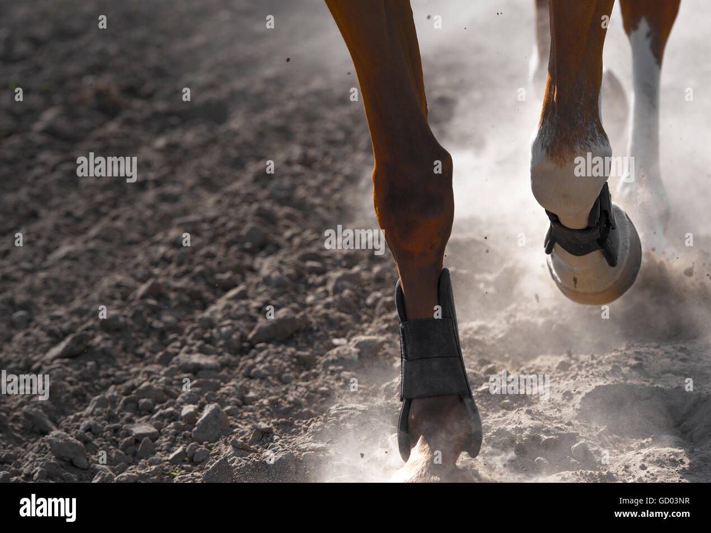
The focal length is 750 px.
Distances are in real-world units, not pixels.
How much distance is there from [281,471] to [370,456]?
11.0 inches

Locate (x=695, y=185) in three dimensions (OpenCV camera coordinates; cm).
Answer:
(151, -36, 334)

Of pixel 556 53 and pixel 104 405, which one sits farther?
pixel 104 405

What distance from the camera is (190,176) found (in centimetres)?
468

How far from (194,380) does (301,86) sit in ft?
11.8

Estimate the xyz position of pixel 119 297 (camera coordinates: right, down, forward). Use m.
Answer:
(-1.12, 0.15, 3.54)

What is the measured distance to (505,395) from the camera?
2.59 m

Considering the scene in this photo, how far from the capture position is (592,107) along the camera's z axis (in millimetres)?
2227

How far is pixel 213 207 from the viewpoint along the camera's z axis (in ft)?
14.0

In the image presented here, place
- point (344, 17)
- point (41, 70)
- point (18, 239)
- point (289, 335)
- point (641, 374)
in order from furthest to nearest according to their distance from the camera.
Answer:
point (41, 70), point (18, 239), point (289, 335), point (641, 374), point (344, 17)

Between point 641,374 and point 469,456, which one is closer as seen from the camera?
point 469,456

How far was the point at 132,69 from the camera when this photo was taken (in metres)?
6.15

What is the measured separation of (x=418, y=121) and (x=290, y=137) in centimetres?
306

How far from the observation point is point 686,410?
7.69 feet

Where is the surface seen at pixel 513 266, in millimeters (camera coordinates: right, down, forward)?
(694, 0, 3300)

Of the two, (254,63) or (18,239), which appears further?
(254,63)

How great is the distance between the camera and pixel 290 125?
518 centimetres

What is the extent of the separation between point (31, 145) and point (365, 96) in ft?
12.2

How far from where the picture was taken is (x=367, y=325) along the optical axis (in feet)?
10.6

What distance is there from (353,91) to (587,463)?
10.2ft

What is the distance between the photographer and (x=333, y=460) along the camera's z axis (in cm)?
233

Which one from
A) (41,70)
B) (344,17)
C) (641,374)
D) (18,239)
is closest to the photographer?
(344,17)
